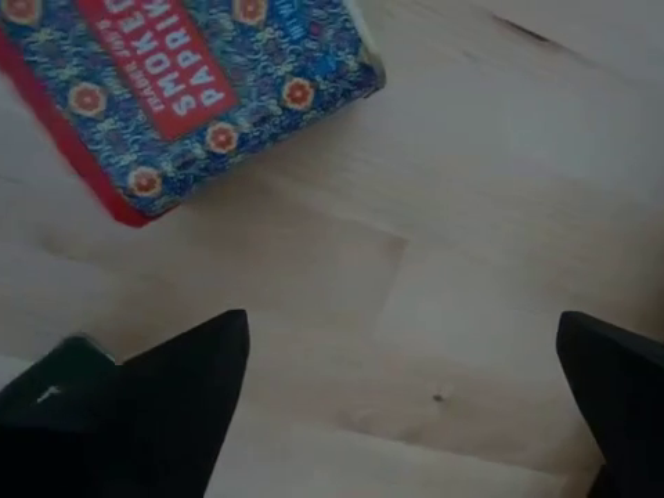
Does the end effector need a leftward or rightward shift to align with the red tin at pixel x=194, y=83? Left.
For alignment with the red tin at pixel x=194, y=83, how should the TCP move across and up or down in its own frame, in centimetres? Left: 5.1 cm and up: 5.5 cm.
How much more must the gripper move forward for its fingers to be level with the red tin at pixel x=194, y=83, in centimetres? 2.1 cm.
